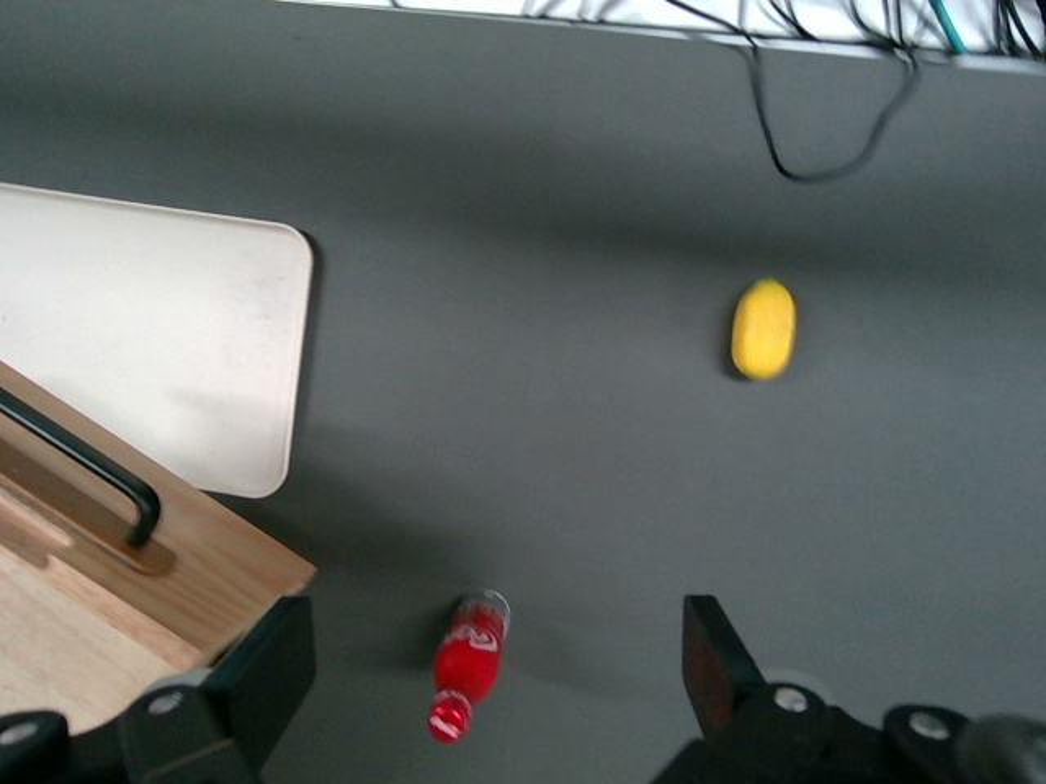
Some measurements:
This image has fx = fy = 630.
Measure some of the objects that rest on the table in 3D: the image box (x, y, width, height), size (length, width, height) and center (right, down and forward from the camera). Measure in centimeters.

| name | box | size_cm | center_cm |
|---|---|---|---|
| red bottle | [428, 590, 82, 153] | [4.9, 4.3, 18.6] | [-4.2, 21.5, 53.4] |

